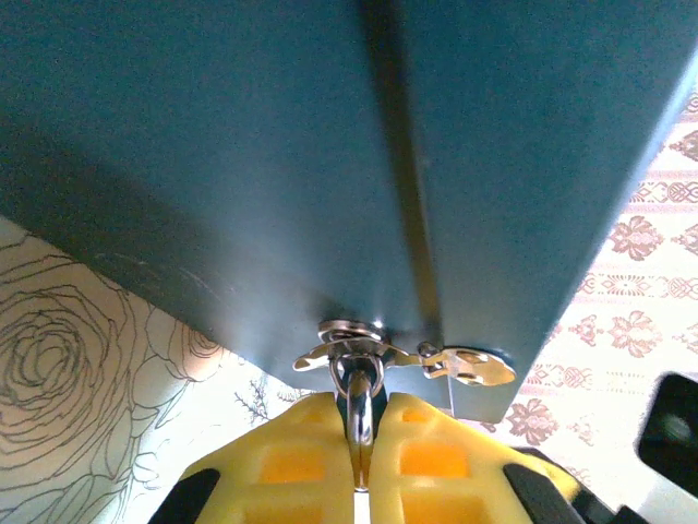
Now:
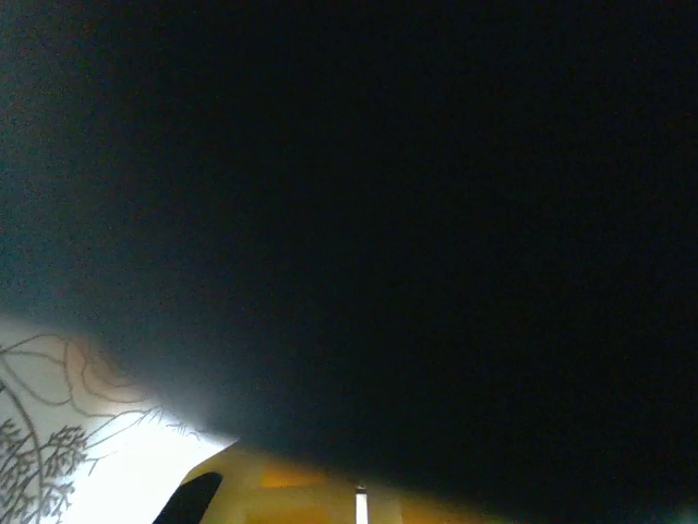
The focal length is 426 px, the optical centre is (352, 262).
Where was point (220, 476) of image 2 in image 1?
on the gripper
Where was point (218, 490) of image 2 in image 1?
on the gripper
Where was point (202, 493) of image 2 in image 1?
on the gripper
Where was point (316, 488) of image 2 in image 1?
on the gripper
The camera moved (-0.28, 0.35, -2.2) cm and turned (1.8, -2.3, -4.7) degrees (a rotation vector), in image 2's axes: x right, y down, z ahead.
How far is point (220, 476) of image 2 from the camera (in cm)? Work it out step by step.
Match in image 1: it moves with the camera, so can't triangulate
Depth ≈ 6.1 cm
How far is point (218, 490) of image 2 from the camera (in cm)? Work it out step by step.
Match in image 1: it moves with the camera, so can't triangulate
Depth ≈ 5.8 cm
